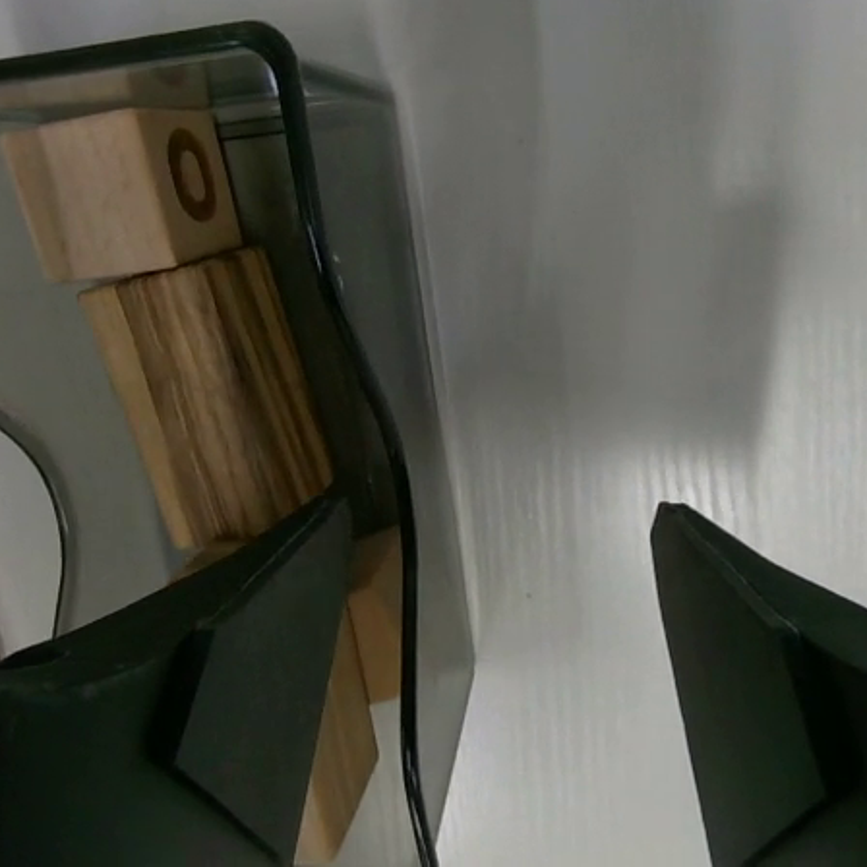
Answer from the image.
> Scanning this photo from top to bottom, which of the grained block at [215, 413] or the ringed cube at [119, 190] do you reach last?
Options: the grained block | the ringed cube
the grained block
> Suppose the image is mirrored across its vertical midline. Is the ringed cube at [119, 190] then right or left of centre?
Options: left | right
right
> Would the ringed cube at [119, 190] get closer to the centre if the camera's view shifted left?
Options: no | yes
yes
